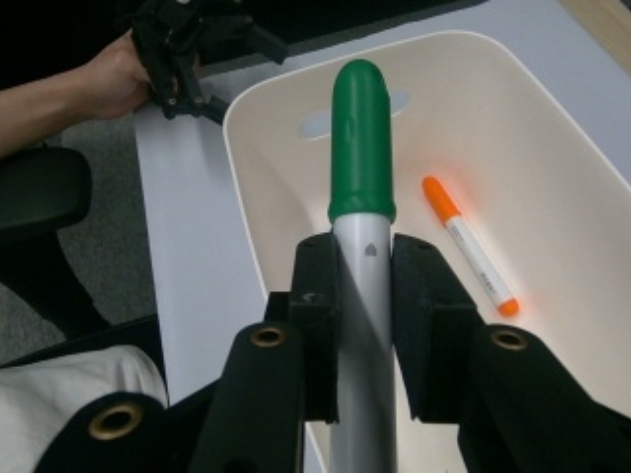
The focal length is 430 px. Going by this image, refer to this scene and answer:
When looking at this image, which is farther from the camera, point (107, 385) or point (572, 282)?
point (107, 385)

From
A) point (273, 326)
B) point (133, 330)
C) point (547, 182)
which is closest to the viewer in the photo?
point (273, 326)

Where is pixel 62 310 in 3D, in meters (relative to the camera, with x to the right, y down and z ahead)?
(-0.321, 0.094, 0.545)

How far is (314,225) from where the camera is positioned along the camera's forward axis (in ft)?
1.213

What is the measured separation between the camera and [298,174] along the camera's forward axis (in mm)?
336

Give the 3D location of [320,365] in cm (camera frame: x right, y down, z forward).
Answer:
(0.1, 2.3, 7.6)

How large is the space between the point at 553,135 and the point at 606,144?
0.693 feet

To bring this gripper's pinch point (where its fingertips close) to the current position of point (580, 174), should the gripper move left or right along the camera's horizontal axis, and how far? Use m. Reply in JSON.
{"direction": "right", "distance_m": 0.137}

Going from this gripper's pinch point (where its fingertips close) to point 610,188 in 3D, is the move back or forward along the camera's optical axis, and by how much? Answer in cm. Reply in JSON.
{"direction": "forward", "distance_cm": 10.4}

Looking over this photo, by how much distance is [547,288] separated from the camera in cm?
29.8

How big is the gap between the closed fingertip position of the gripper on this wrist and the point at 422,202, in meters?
0.276

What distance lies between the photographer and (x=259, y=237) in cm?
23.2

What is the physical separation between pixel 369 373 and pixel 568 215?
0.727 ft

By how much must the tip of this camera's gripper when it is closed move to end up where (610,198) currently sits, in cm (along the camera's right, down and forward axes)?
(14.2, -2.7, 10.6)

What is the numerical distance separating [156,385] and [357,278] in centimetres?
38.4

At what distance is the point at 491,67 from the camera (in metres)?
0.271

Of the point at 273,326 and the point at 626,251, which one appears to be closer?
the point at 273,326

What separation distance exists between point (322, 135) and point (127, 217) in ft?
3.482

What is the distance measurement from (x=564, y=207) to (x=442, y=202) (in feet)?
0.367

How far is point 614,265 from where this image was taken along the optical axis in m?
0.232

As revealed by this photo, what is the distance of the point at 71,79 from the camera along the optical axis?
0.392 metres

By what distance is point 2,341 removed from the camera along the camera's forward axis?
107.0cm

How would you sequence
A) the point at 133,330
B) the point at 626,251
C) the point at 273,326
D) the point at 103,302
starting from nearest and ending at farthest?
the point at 273,326 → the point at 626,251 → the point at 133,330 → the point at 103,302

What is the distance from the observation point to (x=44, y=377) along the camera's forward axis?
41.9 centimetres

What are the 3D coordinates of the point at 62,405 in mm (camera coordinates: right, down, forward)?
(-232, 155, 394)

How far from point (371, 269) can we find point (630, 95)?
47.1 cm

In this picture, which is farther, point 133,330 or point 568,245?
point 133,330
